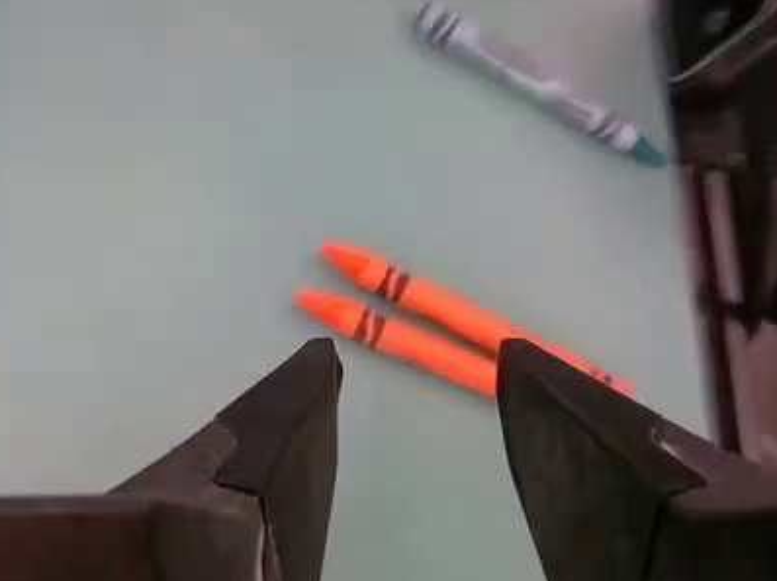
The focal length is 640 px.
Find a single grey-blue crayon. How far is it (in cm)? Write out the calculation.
Pixel: (531, 87)
Opposite edges: (417, 14), (667, 160)
Size in the image = √((667 − 417)² + (160 − 14)²) = 290 px
Real size ≈ 9.2 cm
Distance from the camera = focal length × real size ÷ size in the image = 640 × 9.2 ÷ 290 = 20.3 cm
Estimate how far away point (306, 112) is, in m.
0.181
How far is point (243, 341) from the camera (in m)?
0.155
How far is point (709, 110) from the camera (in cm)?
20.2
